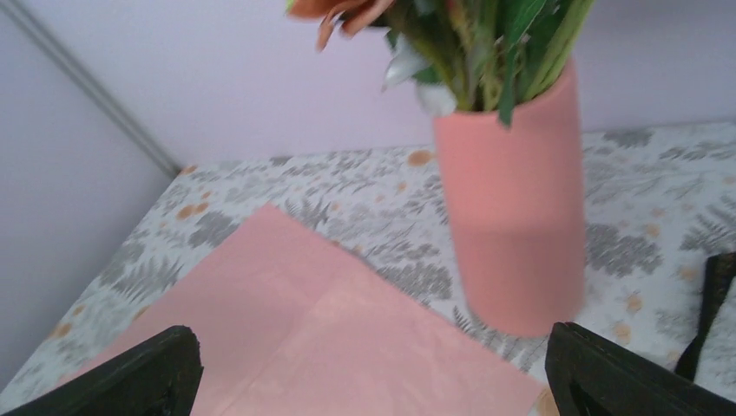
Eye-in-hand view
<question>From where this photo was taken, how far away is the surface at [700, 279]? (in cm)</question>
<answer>About 36.8 cm.</answer>
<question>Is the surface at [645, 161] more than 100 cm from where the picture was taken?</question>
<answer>no</answer>
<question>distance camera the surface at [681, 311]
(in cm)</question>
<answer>It's about 35.4 cm away.</answer>
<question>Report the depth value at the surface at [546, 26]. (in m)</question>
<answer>Looks like 0.185 m.</answer>
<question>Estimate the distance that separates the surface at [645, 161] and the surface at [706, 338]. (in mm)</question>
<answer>approx 238 mm</answer>
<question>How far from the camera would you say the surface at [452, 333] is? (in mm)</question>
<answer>Close to 417 mm.</answer>
